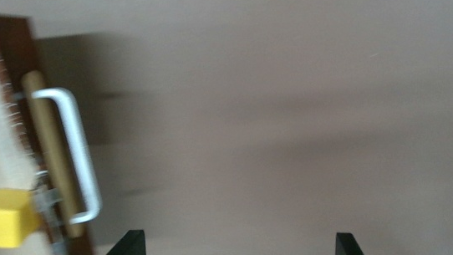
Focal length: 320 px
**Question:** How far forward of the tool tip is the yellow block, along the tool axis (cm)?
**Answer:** Approx. 19.9cm.

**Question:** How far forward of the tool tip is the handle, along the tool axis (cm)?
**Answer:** Approx. 20.3cm.

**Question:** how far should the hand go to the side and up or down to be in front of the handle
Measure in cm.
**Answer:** The offset is 21.1cm left and 6.4cm up.

